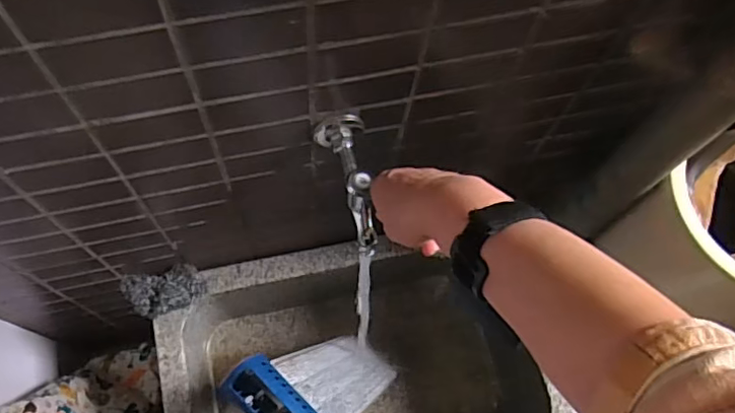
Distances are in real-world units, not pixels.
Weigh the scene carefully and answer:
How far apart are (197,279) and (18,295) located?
28.4 cm

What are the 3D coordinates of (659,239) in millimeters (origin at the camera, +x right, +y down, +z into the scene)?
(369, 47, 749)

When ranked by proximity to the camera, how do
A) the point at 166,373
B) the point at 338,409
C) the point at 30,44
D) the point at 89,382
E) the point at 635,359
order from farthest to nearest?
the point at 89,382, the point at 166,373, the point at 338,409, the point at 30,44, the point at 635,359

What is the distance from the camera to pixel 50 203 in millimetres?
593

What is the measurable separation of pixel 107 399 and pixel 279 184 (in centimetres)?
56.0

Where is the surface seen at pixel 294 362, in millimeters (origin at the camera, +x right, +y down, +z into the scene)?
(-86, 183, 638)

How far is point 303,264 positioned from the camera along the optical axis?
2.899ft

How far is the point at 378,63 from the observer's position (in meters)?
0.590

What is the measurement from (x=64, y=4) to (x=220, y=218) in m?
0.375

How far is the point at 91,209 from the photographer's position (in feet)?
2.064

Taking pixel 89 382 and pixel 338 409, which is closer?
pixel 338 409

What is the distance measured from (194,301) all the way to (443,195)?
22.82 inches

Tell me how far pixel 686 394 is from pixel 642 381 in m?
0.018

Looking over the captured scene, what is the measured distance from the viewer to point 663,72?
26.19 inches

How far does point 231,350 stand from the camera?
1014 millimetres

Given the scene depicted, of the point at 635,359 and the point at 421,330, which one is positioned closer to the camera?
the point at 635,359

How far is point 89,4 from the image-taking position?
0.393m

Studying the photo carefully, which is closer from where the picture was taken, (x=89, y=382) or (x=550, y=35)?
(x=550, y=35)

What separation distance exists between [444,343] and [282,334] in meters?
0.298

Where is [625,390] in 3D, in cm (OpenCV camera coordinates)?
(10.9, 7.9, 24.1)

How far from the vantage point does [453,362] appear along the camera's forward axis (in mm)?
1014

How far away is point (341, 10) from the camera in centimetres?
57.9

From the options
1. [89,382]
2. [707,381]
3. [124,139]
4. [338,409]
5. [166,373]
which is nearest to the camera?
[707,381]
